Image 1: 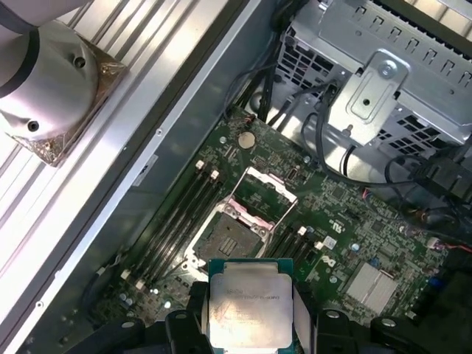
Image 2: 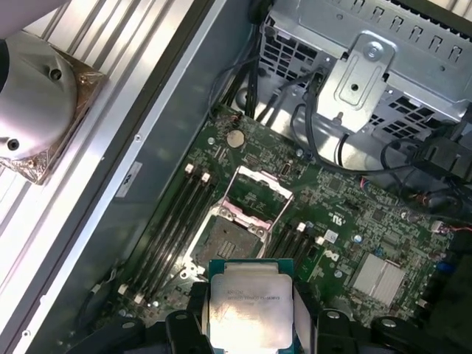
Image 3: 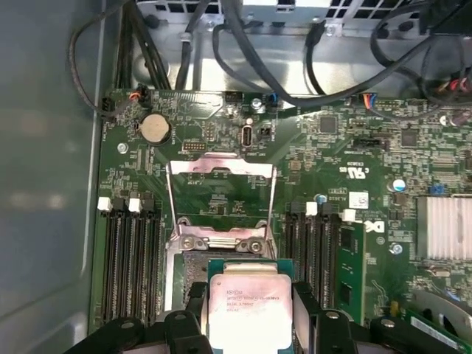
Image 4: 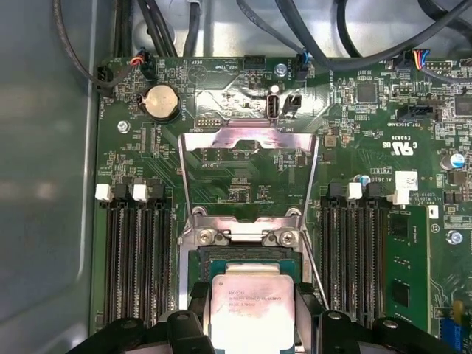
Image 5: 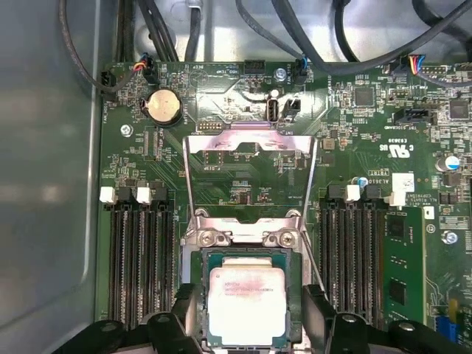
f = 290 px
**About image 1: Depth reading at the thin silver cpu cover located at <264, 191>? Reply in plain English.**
The depth of the thin silver cpu cover located at <264, 191> is 34.0 cm.

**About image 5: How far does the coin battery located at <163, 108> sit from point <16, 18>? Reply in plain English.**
The distance from point <16, 18> to the coin battery located at <163, 108> is 7.8 cm.

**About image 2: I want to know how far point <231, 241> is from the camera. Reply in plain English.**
Point <231, 241> is at a depth of 32.2 cm.

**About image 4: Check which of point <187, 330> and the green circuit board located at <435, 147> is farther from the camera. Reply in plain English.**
Of point <187, 330> and the green circuit board located at <435, 147>, the one farther from the camera is the green circuit board located at <435, 147>.

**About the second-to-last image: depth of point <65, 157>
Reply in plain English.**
From where the picture was taken, point <65, 157> is about 14.9 cm away.

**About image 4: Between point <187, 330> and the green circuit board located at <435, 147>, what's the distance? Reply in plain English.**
The straight-line distance between point <187, 330> and the green circuit board located at <435, 147> is 16.8 cm.

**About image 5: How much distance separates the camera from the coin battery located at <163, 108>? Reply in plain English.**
From the look of it, the coin battery located at <163, 108> is 17.4 cm from the camera.

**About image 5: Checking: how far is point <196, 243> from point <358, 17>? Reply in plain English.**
Point <358, 17> lies at a distance from point <196, 243> of about 18.3 cm.

